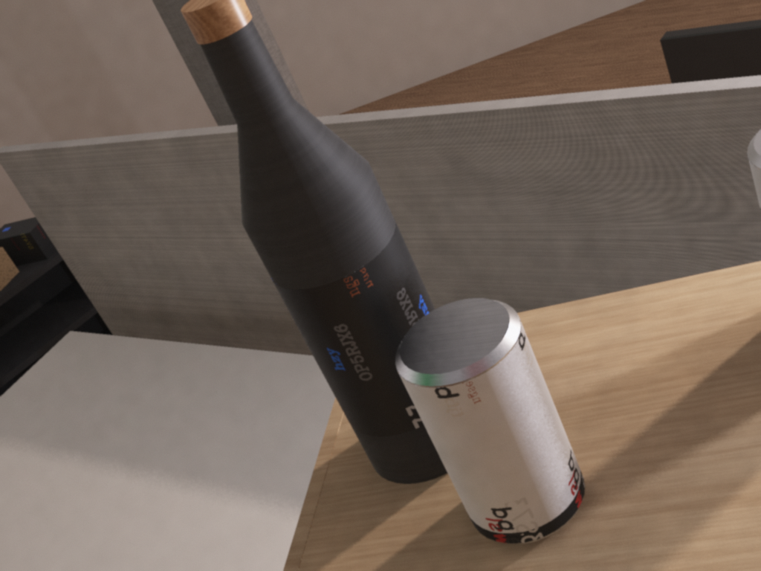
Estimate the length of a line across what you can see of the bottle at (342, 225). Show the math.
True size ≈ 7.3 cm
Edge pixels: (262, 262), (387, 205)
Size in the image = √((387 − 262)² + (262 − 205)²) = 137 px
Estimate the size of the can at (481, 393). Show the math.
True size ≈ 13.2 cm
Edge pixels: (440, 307), (550, 534)
Size in the image = √((550 − 440)² + (534 − 307)²) = 252 px
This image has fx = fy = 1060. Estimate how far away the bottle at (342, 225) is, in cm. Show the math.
Depth = focal length × true size / size in the image = 1060 × 7.3 / 137 = 56.5 cm
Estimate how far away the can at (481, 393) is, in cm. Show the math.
Depth = focal length × true size / size in the image = 1060 × 13.2 / 252 = 55.5 cm
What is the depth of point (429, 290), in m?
1.338
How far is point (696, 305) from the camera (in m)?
0.665
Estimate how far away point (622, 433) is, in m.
0.599
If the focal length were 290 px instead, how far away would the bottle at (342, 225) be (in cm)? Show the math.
Depth = focal length × true size / size in the image = 290 × 7.3 / 137 = 15.5 cm
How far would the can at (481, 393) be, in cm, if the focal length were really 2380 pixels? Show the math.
Depth = focal length × true size / size in the image = 2380 × 13.2 / 252 = 124.7 cm
